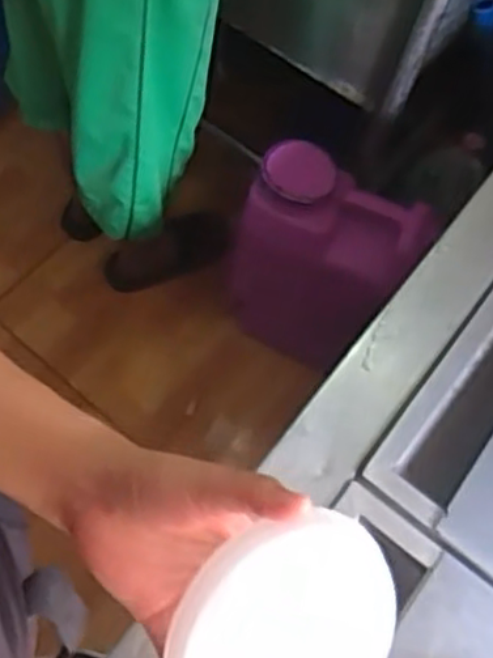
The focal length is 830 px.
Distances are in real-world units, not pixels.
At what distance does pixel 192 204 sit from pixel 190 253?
176mm

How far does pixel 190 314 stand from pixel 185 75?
59.5cm

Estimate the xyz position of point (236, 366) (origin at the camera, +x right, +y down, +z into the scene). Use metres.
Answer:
(-0.021, 0.071, 1.601)

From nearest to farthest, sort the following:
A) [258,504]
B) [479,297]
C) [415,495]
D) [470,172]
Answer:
1. [258,504]
2. [415,495]
3. [479,297]
4. [470,172]

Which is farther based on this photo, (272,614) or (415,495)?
(415,495)

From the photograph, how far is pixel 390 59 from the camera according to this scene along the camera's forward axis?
1240 mm

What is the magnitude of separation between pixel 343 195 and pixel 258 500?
959mm

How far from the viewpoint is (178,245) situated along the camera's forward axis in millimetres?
1627

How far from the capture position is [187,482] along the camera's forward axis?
38.8 centimetres

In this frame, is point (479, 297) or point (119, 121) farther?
point (119, 121)

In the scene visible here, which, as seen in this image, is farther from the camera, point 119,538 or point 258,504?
point 119,538

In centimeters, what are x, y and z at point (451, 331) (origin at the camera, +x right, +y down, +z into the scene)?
(23.0, 0.1, 96.2)

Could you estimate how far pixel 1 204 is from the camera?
1688 mm

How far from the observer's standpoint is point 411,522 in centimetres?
83.7

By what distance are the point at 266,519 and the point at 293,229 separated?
95.8cm

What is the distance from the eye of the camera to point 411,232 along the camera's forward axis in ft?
4.243

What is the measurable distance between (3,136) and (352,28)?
77.4cm

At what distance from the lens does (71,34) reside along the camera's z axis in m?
1.023

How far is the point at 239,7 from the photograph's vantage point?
1277 millimetres

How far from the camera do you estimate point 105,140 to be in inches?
45.59

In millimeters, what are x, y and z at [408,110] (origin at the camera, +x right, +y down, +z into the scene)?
(314, -424, 1610)

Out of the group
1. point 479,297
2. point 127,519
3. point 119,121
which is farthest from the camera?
point 119,121

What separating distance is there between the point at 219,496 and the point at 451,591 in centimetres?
51.2
